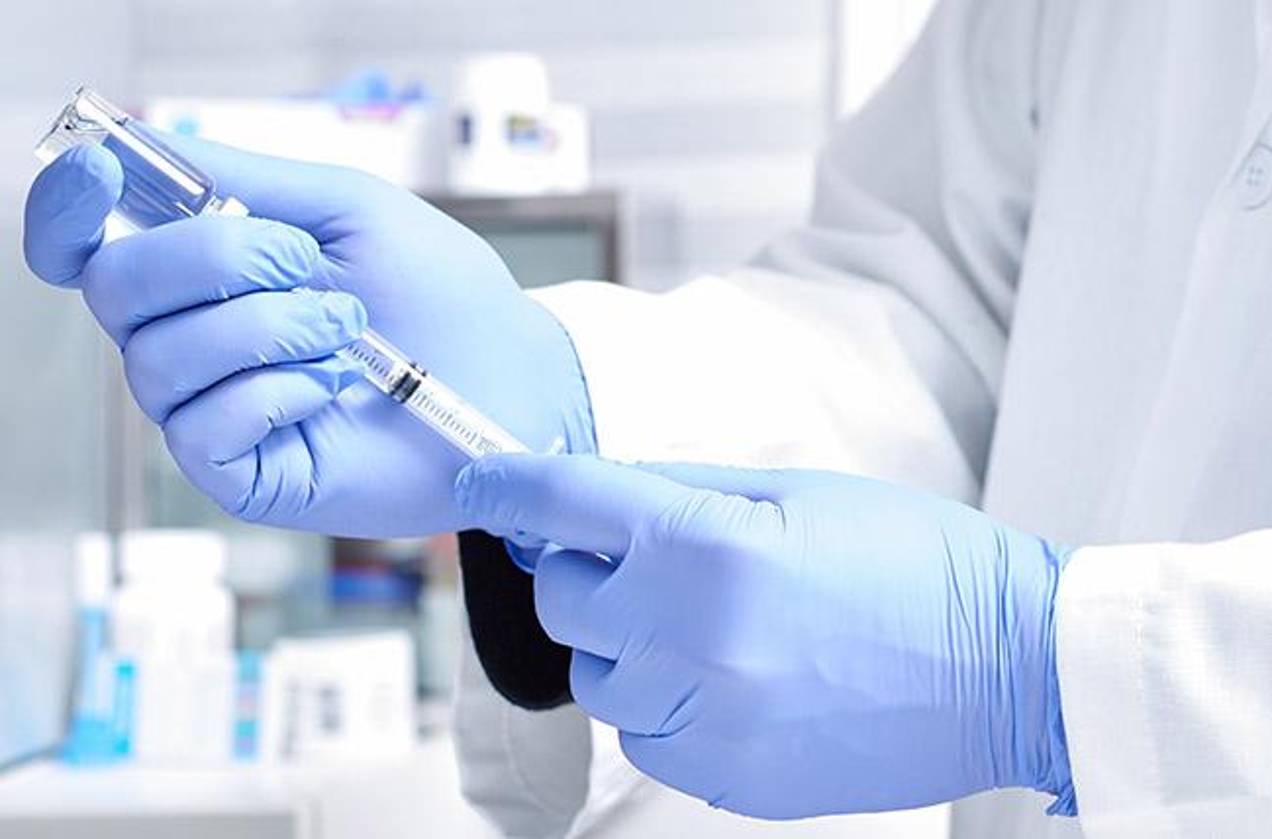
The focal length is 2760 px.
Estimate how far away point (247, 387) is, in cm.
75.2
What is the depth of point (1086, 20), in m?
0.958
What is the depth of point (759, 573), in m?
0.711
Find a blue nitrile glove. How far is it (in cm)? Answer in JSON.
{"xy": [792, 632], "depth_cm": 71.5}
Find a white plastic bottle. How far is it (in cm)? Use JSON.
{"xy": [177, 643], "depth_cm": 143.9}
